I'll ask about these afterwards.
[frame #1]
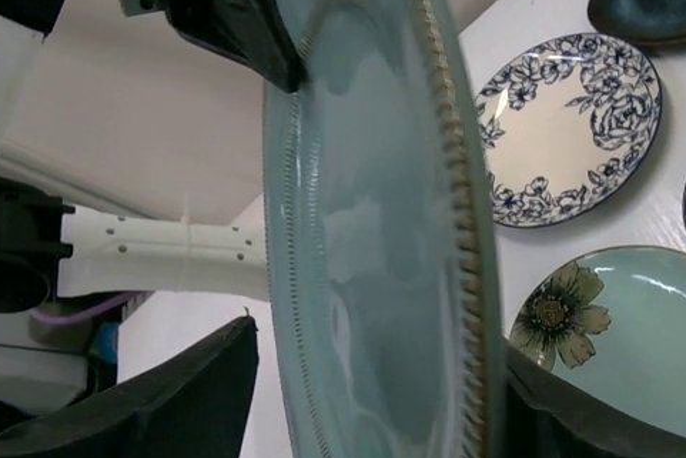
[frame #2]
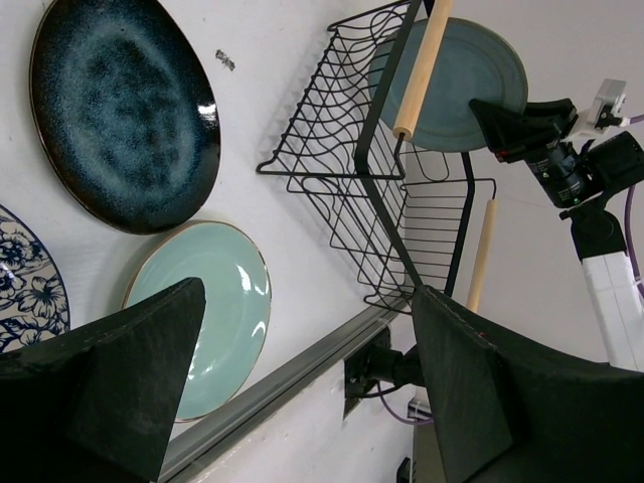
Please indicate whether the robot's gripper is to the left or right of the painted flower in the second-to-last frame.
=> Left.
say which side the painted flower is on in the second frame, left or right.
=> Left.
